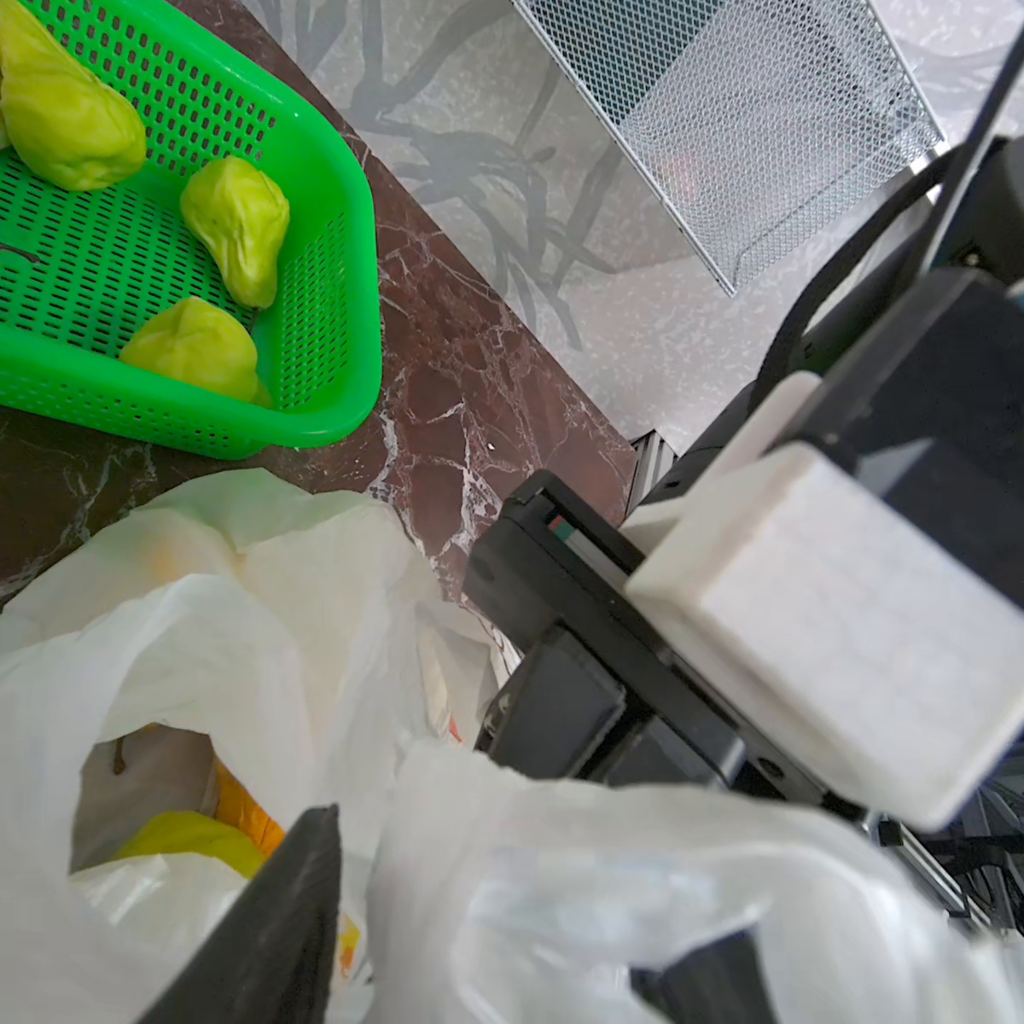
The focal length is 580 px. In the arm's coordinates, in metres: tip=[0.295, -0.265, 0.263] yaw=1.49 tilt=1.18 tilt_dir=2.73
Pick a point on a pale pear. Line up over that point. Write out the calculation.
Pale pear: at (153, 770)
Where the gripper would land: (482, 833)
Gap right in the picture ≈ -0.011 m
Gap up in the picture ≈ 0.046 m
Picture right, in the arm's axes = (cos(yaw), sin(yaw)) = (cos(1.49), sin(1.49)) = (0.081, 0.997)
Picture up, in the arm's axes = (-sin(yaw), cos(yaw)) = (-0.997, 0.081)
Move = gap right * picture right + gap up * picture up = -0.011 * (0.081, 0.997) + 0.046 * (-0.997, 0.081) = (-0.047, -0.007) m
New position = tip + move = (0.295, -0.265) + (-0.047, -0.007) = (0.248, -0.272) m
Length of the move = sqrt((-0.047)^2 + (-0.007)^2) = 0.048 m
Lined up before the move (within 0.02 m)? 0.048 >= 0.02, so no
